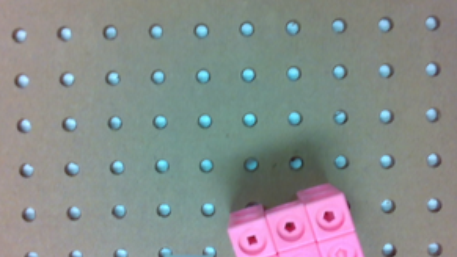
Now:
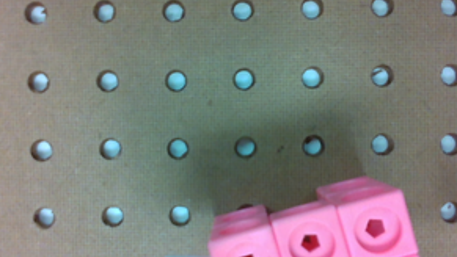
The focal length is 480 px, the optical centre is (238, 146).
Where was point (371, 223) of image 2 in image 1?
[326, 213]
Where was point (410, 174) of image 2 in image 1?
[360, 182]
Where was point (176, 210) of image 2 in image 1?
[205, 206]
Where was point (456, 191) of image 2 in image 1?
[391, 193]
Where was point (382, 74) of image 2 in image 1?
[341, 115]
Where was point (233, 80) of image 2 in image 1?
[242, 120]
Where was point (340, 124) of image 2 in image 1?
[313, 149]
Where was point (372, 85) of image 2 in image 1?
[334, 123]
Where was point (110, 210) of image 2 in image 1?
[162, 206]
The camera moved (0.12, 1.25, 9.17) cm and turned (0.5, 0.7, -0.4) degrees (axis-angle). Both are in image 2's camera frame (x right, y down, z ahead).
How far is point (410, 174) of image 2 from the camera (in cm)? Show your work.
Match in image 1: (360, 182)
Lens distortion: small
Without the rotation = (360, 182) rotated by (-0.5, -0.7, 0.4) degrees = (354, 187)
Parallax in x = 354 - 410 = -56 px
Pixels from centre = 354 - 238 = 116 px
Depth = (focal length × move right - pixels from centre × move ahead) / parallax = (480 × 0.12 - 116 × 9.17) / (-56) = (57.6 - 1063.72) / (-56) = -1006.12 / (-56) = 18.0 cm
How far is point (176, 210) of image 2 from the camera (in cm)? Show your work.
Match in image 1: (205, 206)
Lens distortion: small
Without the rotation = (205, 206) rotated by (-0.5, -0.7, 0.4) degrees = (199, 210)
Parallax in x = 199 - 176 = 23 px
Pixels from centre = 199 - 238 = -39 px
Depth = (focal length × move right - pixels from centre × move ahead) / parallax = (480 × 0.12 - (-39) × 9.17) / 23 = (57.6 - (-357.63)) / 23 = 415.23 / 23 = 18.1 cm
